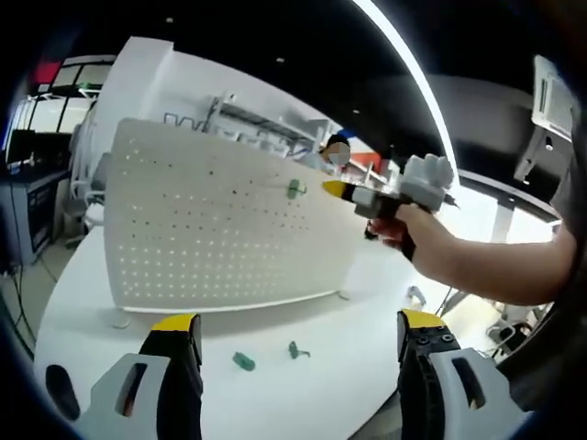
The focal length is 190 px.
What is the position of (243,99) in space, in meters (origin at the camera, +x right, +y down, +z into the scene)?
(-0.784, -1.835, 2.373)

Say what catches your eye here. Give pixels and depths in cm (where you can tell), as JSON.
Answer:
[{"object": "white table", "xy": [303, 394]}, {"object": "green hook", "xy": [294, 190], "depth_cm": 42.4}]

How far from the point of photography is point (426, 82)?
1.27 meters

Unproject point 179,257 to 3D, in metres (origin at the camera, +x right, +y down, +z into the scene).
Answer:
(-0.222, 0.063, 0.317)

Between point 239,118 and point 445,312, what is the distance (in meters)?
2.95

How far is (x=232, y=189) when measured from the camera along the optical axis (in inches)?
13.43

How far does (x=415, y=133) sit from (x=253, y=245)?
3.91 m

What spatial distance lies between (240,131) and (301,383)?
2.90 meters

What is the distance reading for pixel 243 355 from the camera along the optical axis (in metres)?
0.30

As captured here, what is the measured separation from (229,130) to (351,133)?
2866mm

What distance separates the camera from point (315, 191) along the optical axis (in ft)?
1.51

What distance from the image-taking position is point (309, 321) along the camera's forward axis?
47.8cm

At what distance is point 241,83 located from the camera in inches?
88.57

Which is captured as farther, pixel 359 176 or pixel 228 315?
pixel 359 176

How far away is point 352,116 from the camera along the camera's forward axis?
3107mm

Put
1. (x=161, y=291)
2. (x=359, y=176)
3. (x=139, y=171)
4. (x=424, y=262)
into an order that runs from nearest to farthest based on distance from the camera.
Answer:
(x=424, y=262) → (x=139, y=171) → (x=161, y=291) → (x=359, y=176)

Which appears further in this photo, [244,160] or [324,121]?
[324,121]

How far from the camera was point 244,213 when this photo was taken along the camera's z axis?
372 mm
